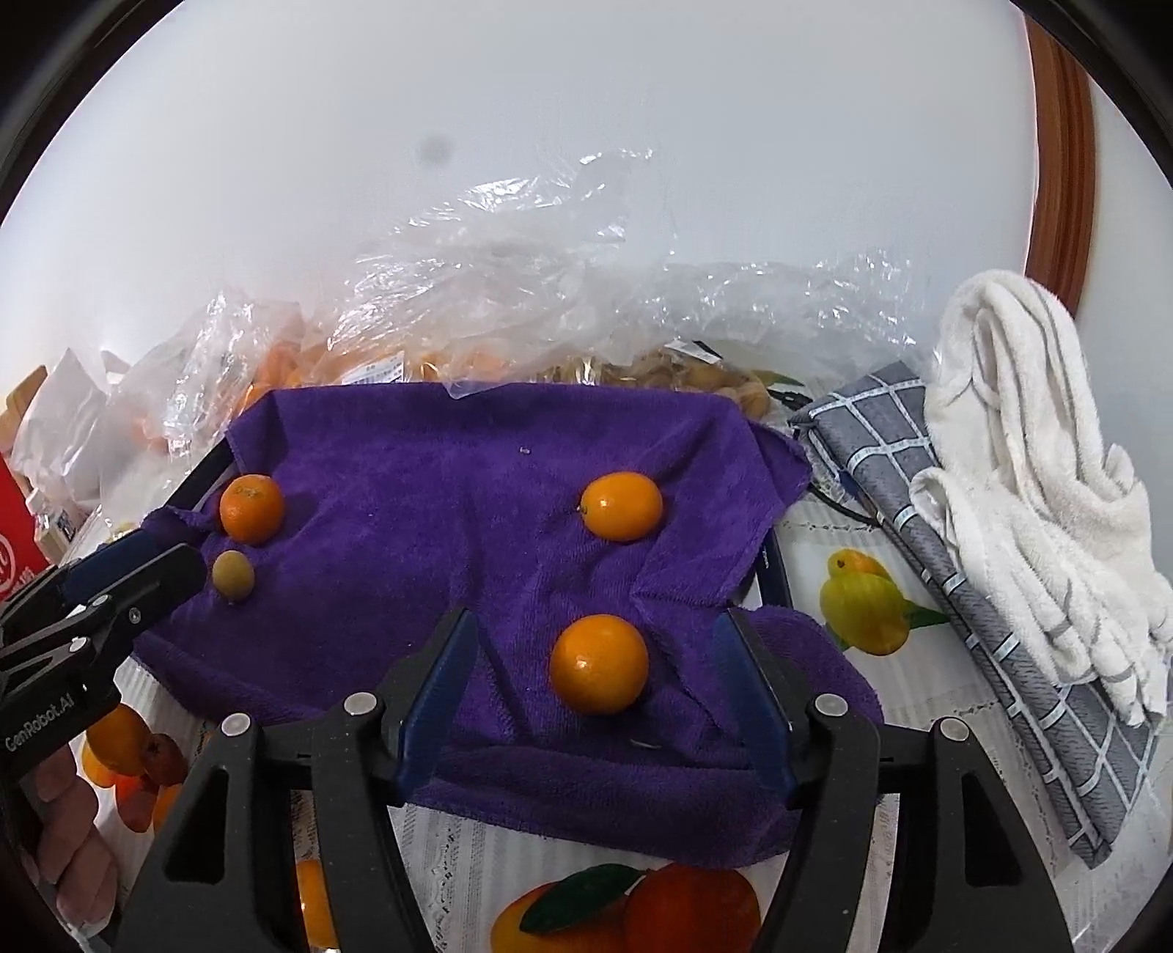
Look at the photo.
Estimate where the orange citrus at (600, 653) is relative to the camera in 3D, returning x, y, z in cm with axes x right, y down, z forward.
0.2, 4.7, 13.3
